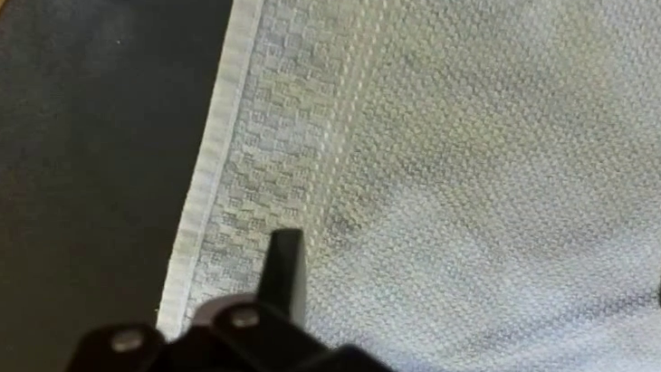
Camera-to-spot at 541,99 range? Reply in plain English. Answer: 32.3 centimetres or so.
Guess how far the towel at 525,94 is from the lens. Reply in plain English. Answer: About 32.1 centimetres from the camera.
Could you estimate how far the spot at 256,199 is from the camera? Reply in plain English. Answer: 31.7 centimetres, roughly.
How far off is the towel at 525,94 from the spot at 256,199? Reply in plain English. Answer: They're about 14.0 centimetres apart.
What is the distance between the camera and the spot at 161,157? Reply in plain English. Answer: The spot at 161,157 sits about 31.4 centimetres away.
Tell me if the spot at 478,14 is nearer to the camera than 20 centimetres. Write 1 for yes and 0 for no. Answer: 0
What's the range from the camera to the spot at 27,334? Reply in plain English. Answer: Looks like 33.8 centimetres.
